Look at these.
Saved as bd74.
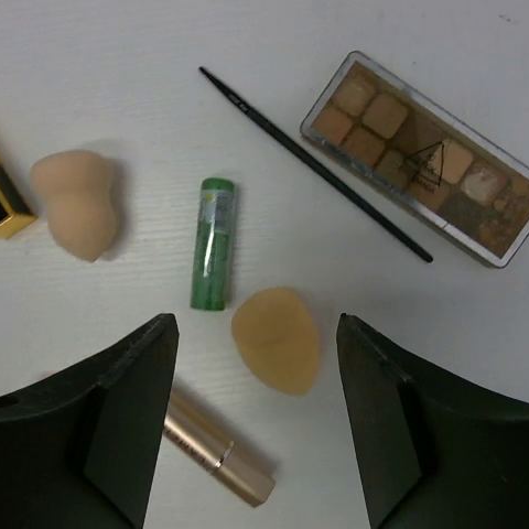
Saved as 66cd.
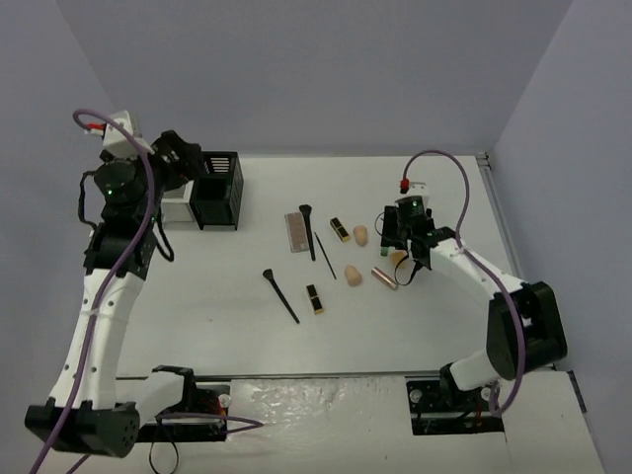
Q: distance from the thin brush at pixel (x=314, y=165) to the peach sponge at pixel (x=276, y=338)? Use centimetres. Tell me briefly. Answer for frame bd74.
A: About 9.3 cm, straight-line.
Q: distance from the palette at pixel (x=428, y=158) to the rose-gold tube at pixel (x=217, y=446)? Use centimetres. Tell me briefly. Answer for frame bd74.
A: ~18.4 cm
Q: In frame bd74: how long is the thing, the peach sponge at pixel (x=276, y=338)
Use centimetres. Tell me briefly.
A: 5.7 cm, roughly.
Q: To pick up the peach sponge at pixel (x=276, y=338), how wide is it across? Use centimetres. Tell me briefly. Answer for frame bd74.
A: Probably around 3.9 cm.
